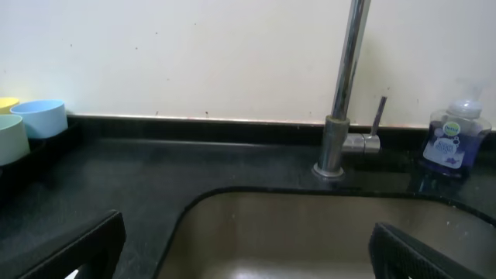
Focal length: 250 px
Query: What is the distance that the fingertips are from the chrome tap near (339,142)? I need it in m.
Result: About 0.333 m
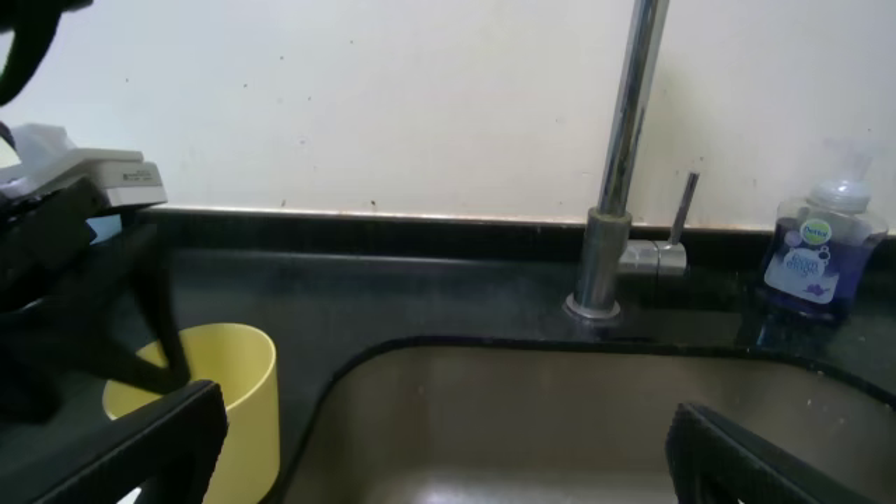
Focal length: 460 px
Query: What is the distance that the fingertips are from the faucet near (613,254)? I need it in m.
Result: About 0.332 m
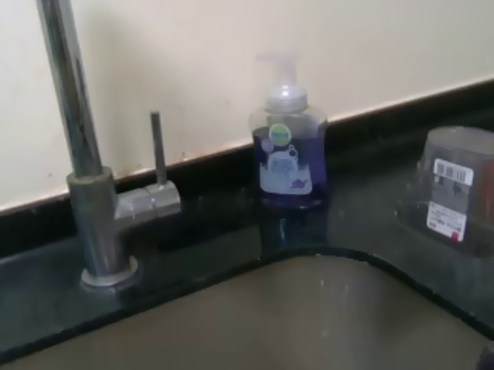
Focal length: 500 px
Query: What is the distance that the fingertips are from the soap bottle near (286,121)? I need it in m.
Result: About 0.433 m
